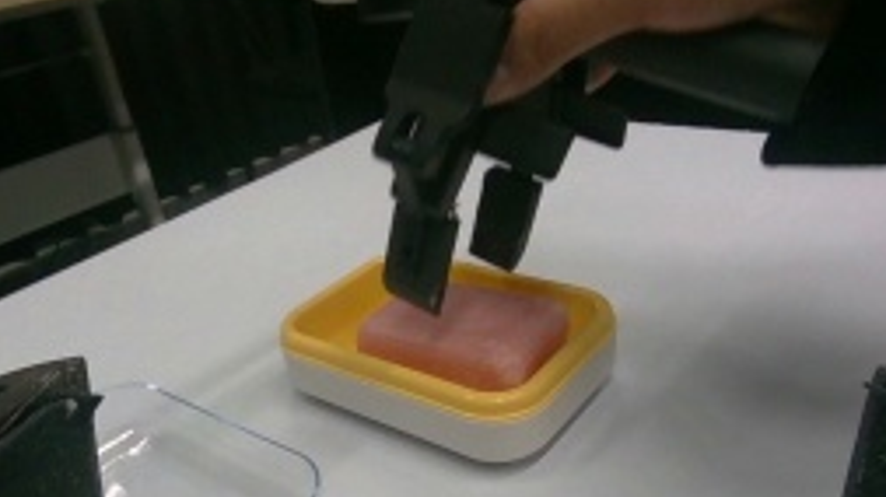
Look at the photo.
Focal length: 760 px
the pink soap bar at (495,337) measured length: 0.08 m
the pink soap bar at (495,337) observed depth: 0.30 m
